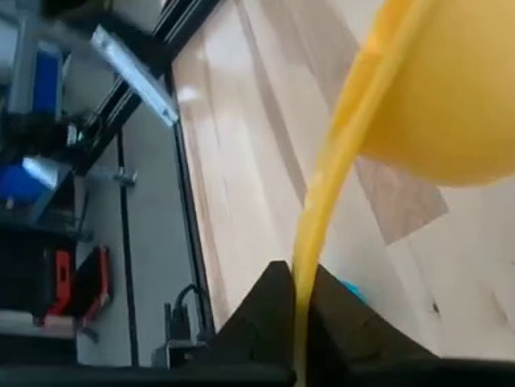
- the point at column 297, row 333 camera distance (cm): 8
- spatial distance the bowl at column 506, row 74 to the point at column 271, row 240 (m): 0.31
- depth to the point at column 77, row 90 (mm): 3033
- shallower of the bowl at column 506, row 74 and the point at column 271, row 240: bowl at column 506, row 74
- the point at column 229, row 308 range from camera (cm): 38
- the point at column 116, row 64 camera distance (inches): 22
